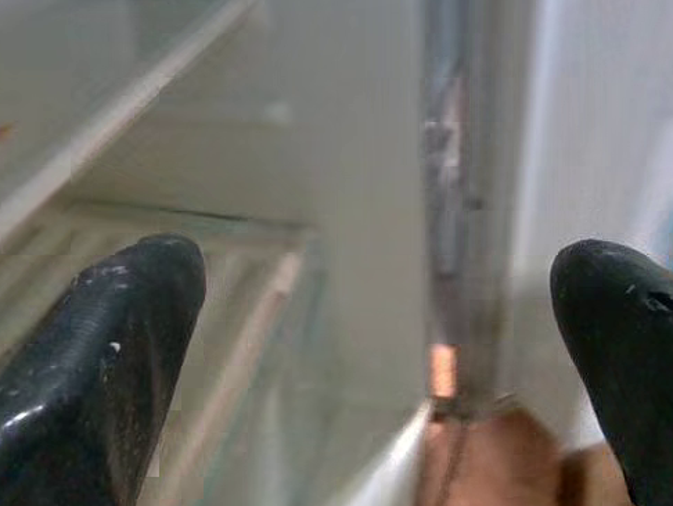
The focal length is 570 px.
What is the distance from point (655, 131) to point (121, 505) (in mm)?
269

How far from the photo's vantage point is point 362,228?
1.330 feet

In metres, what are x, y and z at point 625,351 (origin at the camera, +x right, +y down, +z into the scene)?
(0.040, 0.014, 0.077)

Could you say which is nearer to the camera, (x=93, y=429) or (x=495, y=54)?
(x=93, y=429)

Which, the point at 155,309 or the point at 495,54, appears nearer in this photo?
the point at 155,309

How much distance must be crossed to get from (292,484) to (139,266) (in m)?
0.45

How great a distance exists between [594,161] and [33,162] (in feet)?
0.85

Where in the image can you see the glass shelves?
(61, 149)

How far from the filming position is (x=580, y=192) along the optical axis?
31.1 centimetres

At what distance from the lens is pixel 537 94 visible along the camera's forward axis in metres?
0.30

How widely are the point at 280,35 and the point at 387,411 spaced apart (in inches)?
14.70

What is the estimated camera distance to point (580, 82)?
0.914 ft

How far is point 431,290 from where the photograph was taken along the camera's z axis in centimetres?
44.1

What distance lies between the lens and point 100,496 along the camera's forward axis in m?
0.07

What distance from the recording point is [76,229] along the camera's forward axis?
39.7 cm

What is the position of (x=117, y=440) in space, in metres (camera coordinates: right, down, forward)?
(-0.026, 0.022, 0.068)

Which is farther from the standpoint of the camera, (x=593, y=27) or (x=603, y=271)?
(x=593, y=27)

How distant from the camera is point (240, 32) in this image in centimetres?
31.9
